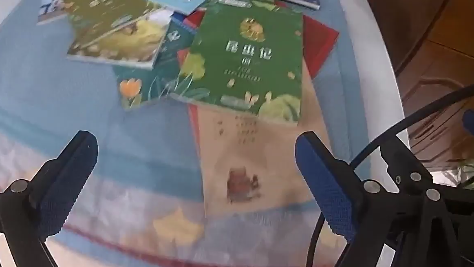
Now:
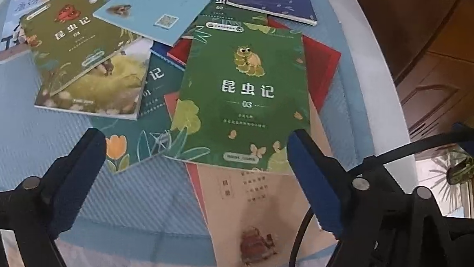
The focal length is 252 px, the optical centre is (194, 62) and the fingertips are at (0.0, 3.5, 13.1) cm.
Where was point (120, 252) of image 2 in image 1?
[120, 179]
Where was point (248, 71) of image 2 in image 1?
[250, 36]
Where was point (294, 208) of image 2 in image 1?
[279, 152]
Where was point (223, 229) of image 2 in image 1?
[213, 165]
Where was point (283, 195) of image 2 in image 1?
[272, 140]
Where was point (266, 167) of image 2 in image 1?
[257, 113]
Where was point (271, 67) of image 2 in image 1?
[271, 35]
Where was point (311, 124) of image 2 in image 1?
[302, 83]
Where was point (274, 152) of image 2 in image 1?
[266, 101]
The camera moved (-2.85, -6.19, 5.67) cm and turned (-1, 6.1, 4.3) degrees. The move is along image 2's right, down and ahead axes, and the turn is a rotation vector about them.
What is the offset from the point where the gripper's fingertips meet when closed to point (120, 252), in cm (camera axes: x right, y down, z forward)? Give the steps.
In image 1: (120, 179)
Lens distortion: too large to triangulate
Depth ≈ 20.4 cm
Right of the camera ≈ -7.9 cm
Down from the camera ≈ 20.3 cm
Offset = (right, down, depth) − fingertips = (-7.9, 20.3, 20.4) − (0.0, 3.5, 13.1) = (-7.9, 16.8, 7.3) cm
Would the fingertips close on that exact spot? no
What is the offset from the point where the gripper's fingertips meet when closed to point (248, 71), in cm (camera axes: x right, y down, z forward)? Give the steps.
In image 1: (250, 36)
Lens distortion: small
Corrected for the turn = (250, 36) rotated by (1, -6.1, -4.3) degrees = (220, 29)
Parallax in y = 29 − 71 = -42 px
Pixels from centre = 29 − 62 = -33 px
Depth = (focal length × move down − pixels from centre × move ahead) ÷ parallax = (252 × (-6.19) − (-33) × 5.67) ÷ (-42) = (-1559.88 − (-187.11)) ÷ (-42) = -1372.77 ÷ (-42) = 32.7 cm
Right of the camera = (x − centre x) × depth ÷ focal length = (248 − 194) × 32.7 ÷ 252 = 7.0 cm
Down from the camera = (y − centre y) × depth ÷ focal length = (71 − 62) × 32.7 ÷ 252 = 1.2 cm
Offset = (right, down, depth) − fingertips = (7.0, 1.2, 32.7) − (0.0, 3.5, 13.1) = (7.0, -2.3, 19.6) cm
Would the fingertips close on that exact spot? no
